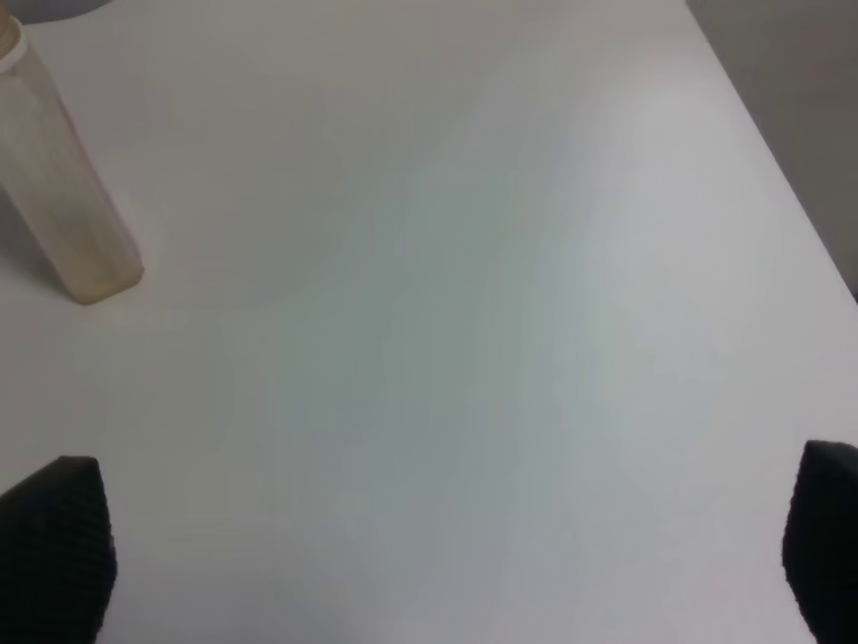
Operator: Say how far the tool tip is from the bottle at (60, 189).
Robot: around 399 mm
